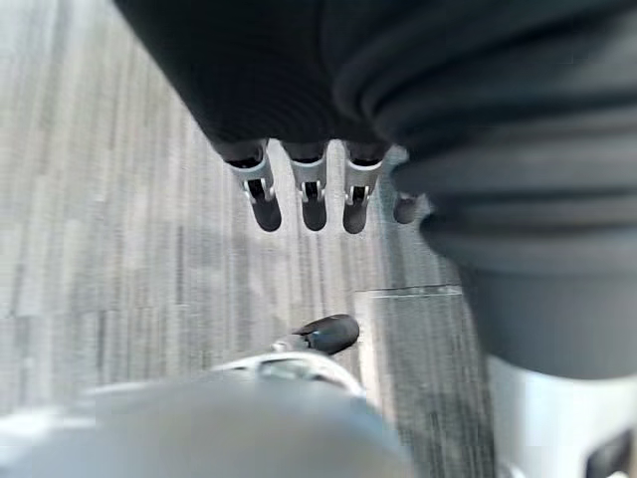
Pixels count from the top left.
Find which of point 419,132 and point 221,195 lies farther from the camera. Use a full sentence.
Comparing point 419,132 with point 221,195, the object at greater depth is point 221,195.

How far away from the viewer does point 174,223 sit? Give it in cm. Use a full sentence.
Point 174,223 appears at a camera distance of 57.9 centimetres.

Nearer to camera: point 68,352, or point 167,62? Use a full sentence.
Of point 167,62 and point 68,352, the one nearer the lens is point 167,62.

